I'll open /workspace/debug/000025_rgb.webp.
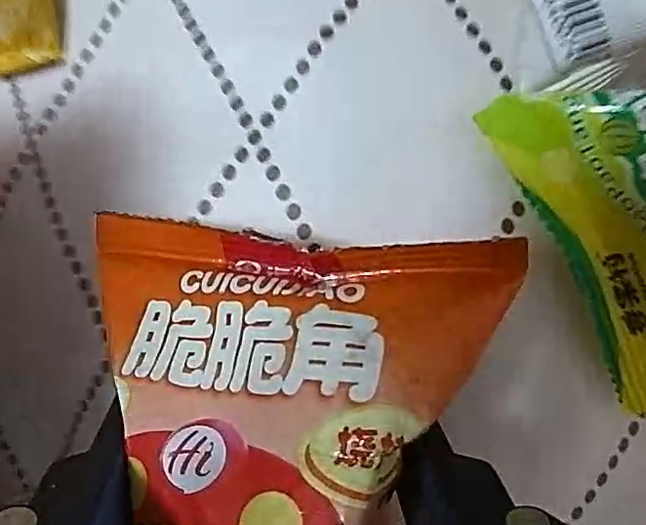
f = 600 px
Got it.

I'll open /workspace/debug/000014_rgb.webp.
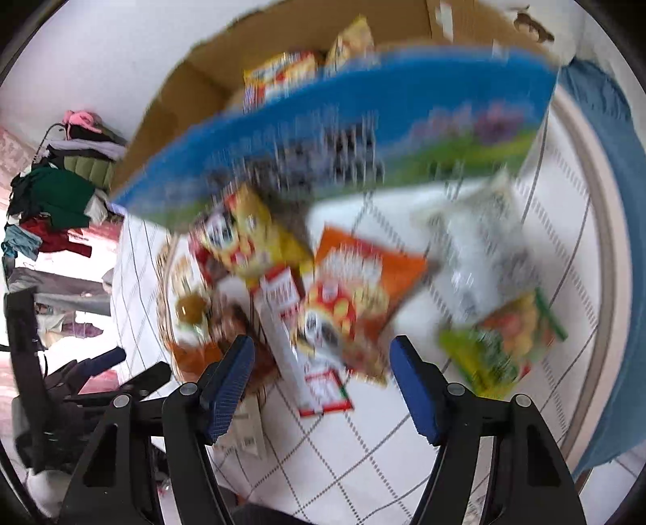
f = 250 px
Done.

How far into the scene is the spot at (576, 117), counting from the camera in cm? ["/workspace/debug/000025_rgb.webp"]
10.8
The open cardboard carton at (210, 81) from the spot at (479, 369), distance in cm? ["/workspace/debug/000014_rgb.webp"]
44.8
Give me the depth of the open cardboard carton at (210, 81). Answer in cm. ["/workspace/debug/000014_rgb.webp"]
25.3
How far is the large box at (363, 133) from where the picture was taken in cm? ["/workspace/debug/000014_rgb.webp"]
11.4
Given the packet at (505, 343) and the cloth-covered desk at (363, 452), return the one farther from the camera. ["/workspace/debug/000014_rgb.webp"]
cloth-covered desk
